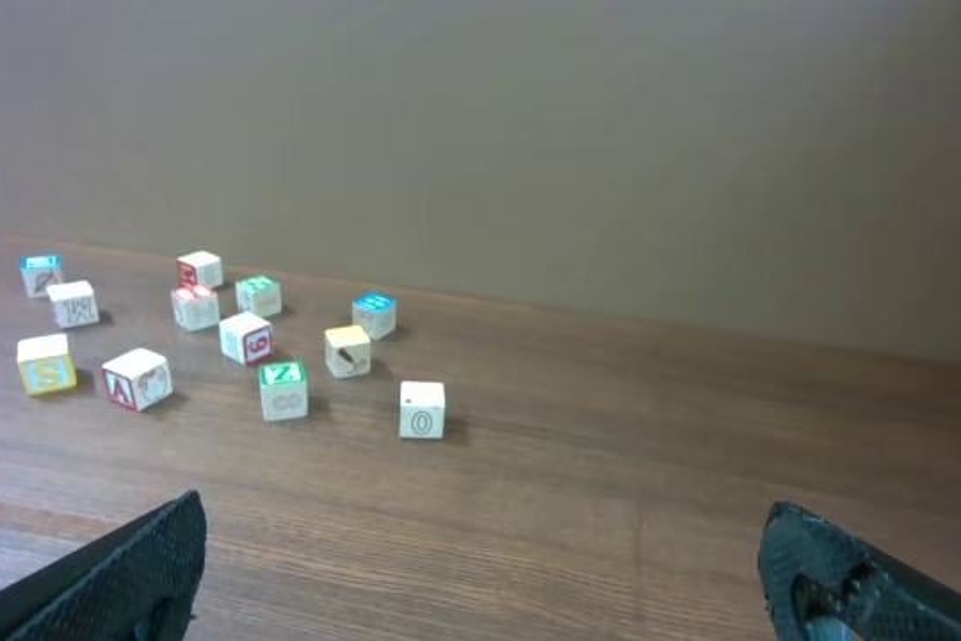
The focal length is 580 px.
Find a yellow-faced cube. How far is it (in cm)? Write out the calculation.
Location: (45, 353)
Edges: (39, 337), (51, 391)
Size in pixels = √((51 - 39)² + (391 - 337)²) = 55 px
Physical size ≈ 4.0 cm
Depth = focal length × physical size / size in pixels = 580 × 4.0 / 55 = 42.2 cm
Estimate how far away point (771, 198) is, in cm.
56.0
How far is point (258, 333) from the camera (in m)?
0.470
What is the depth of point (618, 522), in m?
0.351
